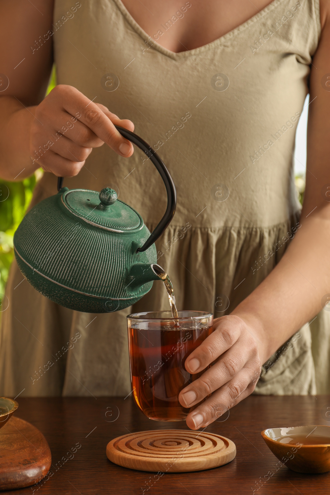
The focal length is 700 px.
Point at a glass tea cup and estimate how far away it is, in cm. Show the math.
Position in the image: (164, 359)
Edges: (154, 418), (170, 312)
Size in pixels = √((170 − 154)² + (418 − 312)²) = 107 px
True size ≈ 10.1 cm
Distance from the camera = focal length × true size / size in pixels = 700 × 10.1 / 107 = 66.1 cm
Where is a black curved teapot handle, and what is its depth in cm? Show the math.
Position in the image: (164, 178)
Edges: (123, 127), (165, 228)
Size in pixels = √((165 − 123)² + (228 − 127)²) = 109 px
True size ≈ 10.3 cm
Distance from the camera = focal length × true size / size in pixels = 700 × 10.3 / 109 = 66.1 cm
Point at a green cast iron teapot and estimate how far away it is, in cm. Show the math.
Position in the image: (92, 244)
Edges: (30, 283), (175, 194)
Size in pixels = √((175 − 30)² + (283 − 194)²) = 170 px
True size ≈ 16.4 cm
Distance from the camera = focal length × true size / size in pixels = 700 × 16.4 / 170 = 67.5 cm
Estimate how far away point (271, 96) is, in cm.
89.1
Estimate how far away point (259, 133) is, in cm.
90.0
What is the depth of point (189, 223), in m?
0.911
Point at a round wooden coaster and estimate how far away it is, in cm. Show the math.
Position in the image: (170, 450)
Edges: (106, 450), (235, 450)
Size in pixels = 235 − 106 = 129 px
True size ≈ 11.6 cm
Distance from the camera = focal length × true size / size in pixels = 700 × 11.6 / 129 = 62.9 cm
